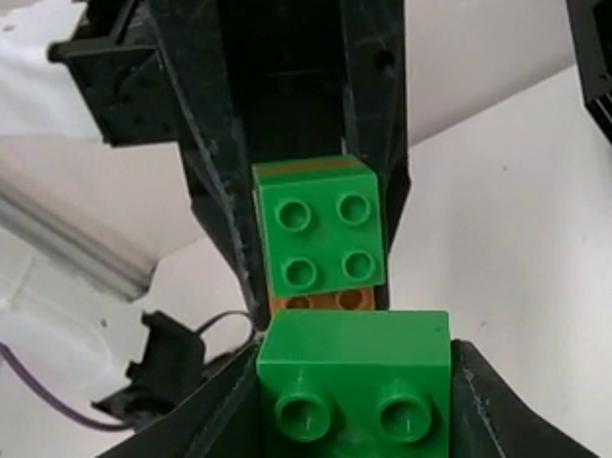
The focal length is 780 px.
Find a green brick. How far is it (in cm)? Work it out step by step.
Position in the image: (317, 203)
Edge pixels: (261, 233), (381, 219)
Apparent size = √((381 − 261)² + (233 − 219)²) = 121 px
True size ≈ 3.2 cm
Depth = focal length × true size ÷ apparent size = 780 × 3.2 ÷ 121 = 20.6 cm
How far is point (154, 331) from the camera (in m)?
0.601
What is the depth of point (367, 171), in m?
0.215
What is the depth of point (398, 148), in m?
0.276
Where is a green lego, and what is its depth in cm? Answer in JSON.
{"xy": [353, 382], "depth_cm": 12.4}
